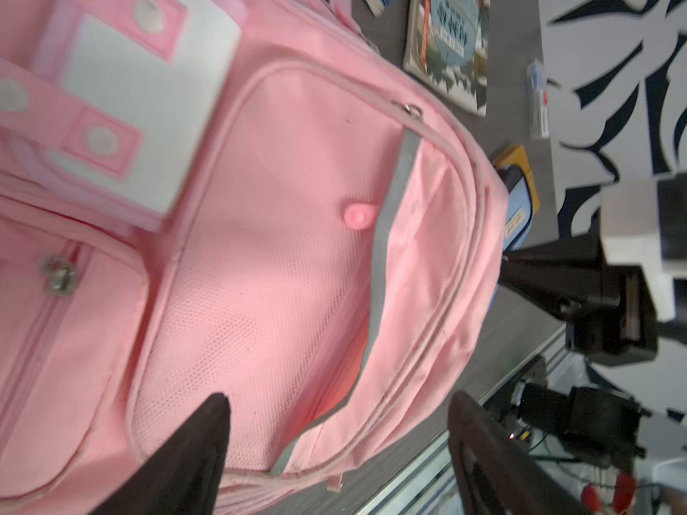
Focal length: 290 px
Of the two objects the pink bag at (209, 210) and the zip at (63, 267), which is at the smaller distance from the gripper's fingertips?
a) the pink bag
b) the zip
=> a
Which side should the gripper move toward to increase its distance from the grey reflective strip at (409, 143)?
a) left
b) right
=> a
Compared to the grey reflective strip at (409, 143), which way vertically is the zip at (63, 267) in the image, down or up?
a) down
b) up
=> a
